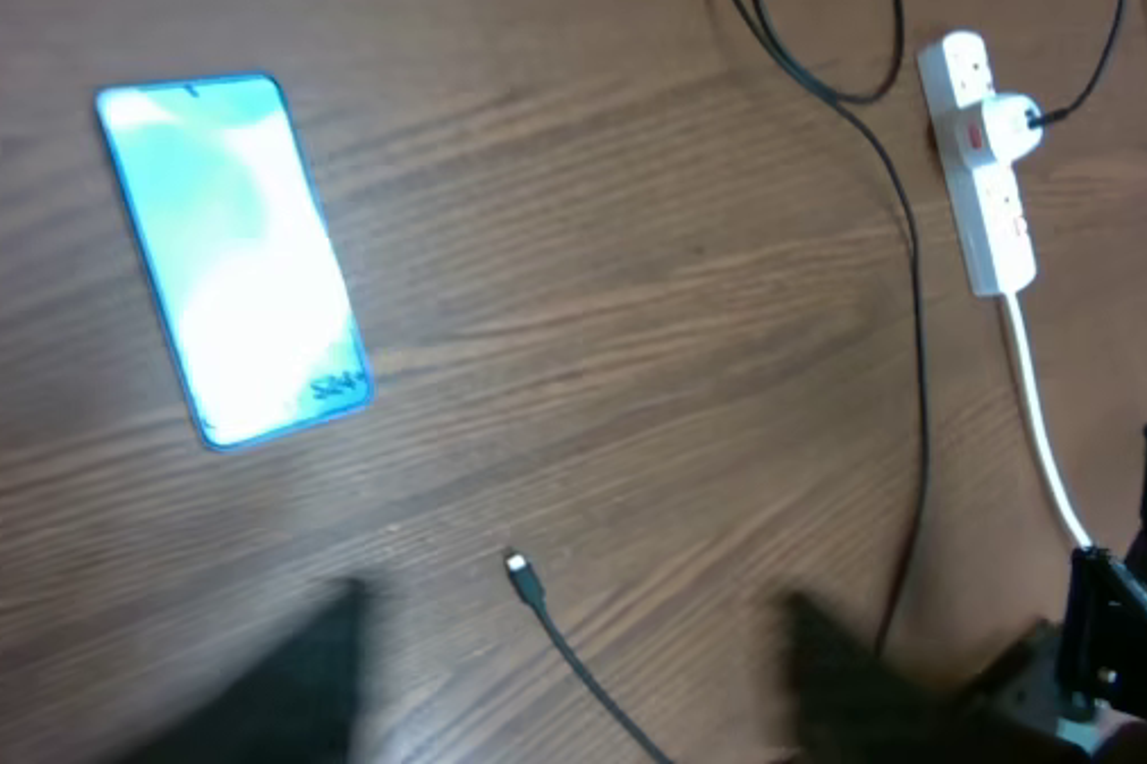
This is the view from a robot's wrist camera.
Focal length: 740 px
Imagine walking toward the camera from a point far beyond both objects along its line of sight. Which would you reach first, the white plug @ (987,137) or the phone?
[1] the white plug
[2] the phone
1
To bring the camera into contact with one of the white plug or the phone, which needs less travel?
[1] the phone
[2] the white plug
1
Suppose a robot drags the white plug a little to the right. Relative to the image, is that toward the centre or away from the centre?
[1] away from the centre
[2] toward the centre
1
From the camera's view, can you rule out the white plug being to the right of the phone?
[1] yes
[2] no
2
